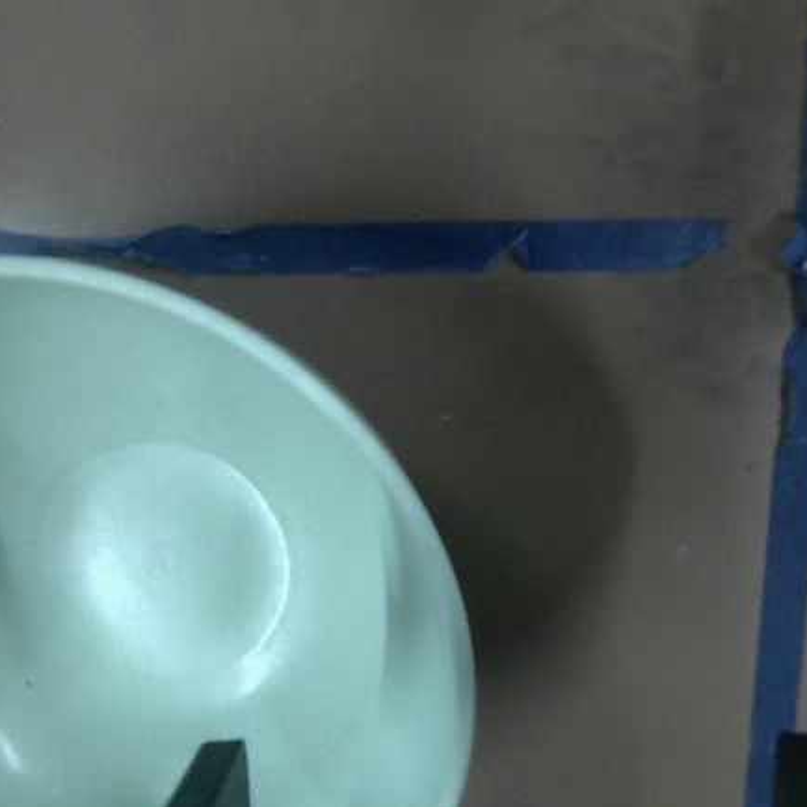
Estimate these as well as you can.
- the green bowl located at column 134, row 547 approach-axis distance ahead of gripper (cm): 2.5
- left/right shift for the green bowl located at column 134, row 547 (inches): left 3.0
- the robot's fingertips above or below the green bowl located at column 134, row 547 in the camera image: below
